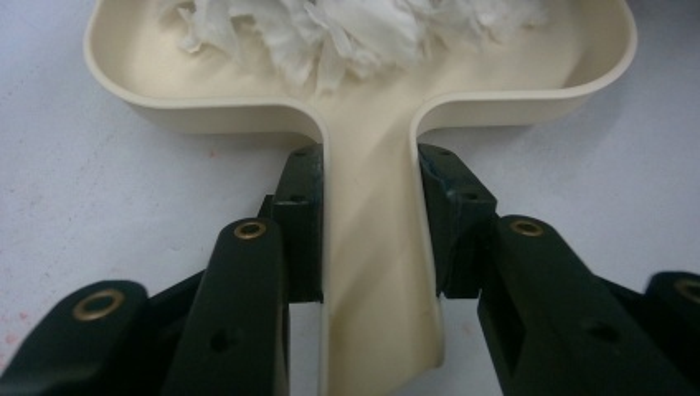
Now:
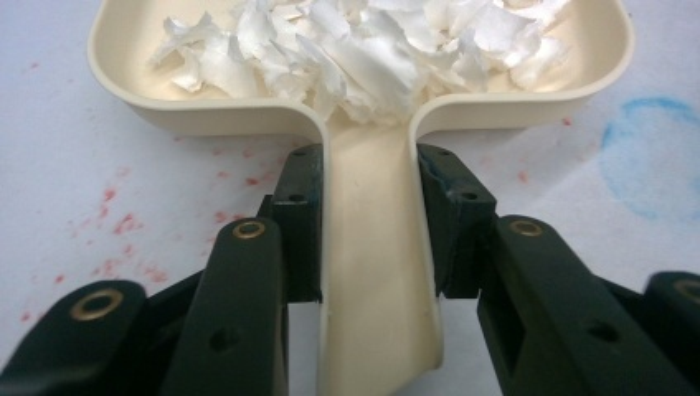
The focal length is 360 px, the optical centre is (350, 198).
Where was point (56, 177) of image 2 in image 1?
out of view
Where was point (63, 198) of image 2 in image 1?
out of view
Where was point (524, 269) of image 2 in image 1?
on the gripper
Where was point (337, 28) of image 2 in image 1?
out of view
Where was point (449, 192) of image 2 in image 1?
on the gripper
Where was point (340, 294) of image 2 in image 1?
moved
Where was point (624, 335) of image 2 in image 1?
on the gripper
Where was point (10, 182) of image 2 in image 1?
out of view
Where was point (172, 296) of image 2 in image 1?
on the gripper
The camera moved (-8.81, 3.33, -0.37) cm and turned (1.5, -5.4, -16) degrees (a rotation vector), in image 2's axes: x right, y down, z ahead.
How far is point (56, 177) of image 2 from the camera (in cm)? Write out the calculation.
Match in image 1: out of view, so can't triangulate
Estimated depth ≈ 14.0 cm
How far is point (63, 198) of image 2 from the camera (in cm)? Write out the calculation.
Match in image 1: out of view, so can't triangulate
Estimated depth ≈ 13.8 cm
